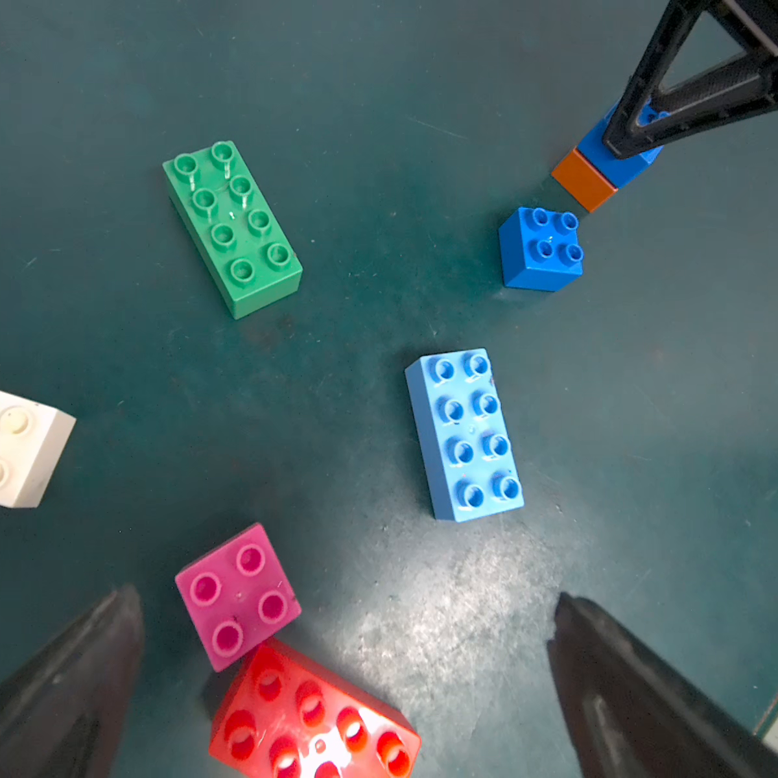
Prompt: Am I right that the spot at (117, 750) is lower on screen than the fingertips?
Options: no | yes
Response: yes

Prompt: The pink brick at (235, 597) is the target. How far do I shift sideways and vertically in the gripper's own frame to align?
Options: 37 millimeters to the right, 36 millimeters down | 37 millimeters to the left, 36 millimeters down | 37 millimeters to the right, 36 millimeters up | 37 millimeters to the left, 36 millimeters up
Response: 37 millimeters to the left, 36 millimeters down

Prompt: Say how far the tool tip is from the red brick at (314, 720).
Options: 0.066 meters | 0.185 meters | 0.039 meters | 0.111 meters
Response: 0.066 meters

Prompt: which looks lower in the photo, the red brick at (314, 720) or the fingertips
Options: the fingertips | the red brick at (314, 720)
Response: the red brick at (314, 720)

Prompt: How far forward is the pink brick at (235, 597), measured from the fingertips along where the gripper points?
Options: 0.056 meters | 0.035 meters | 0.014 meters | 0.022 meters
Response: 0.035 meters

